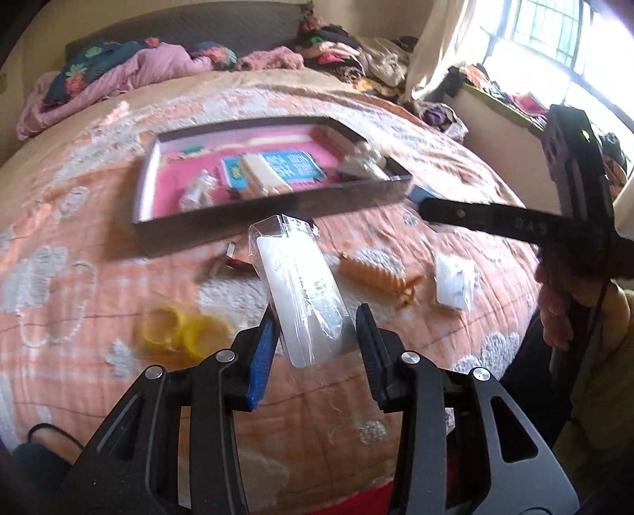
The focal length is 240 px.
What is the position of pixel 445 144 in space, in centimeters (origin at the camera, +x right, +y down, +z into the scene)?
(32.7, -27.3, 51.4)

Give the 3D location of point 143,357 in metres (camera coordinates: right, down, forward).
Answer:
(-0.125, 0.075, 0.131)

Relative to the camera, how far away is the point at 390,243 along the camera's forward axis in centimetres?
24.9

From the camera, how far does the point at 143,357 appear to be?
0.131m

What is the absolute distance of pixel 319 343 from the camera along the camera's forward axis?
101 millimetres

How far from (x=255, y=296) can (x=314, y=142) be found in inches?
11.95

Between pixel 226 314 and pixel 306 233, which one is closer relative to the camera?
pixel 306 233

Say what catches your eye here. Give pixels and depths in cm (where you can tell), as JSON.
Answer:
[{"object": "dark tray", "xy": [222, 214], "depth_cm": 19.0}, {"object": "clear plastic packet", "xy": [297, 285]}]

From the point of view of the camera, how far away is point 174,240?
0.184 m

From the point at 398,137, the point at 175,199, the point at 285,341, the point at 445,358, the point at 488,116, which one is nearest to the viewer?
the point at 285,341

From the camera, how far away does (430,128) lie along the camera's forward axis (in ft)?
1.931

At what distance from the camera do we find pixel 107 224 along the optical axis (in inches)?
7.76

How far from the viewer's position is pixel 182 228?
0.593 ft

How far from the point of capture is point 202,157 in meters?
0.304

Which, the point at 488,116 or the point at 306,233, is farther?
the point at 488,116

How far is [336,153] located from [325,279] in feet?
0.963

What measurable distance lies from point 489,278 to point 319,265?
225 mm

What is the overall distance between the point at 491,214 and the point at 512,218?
1.4cm
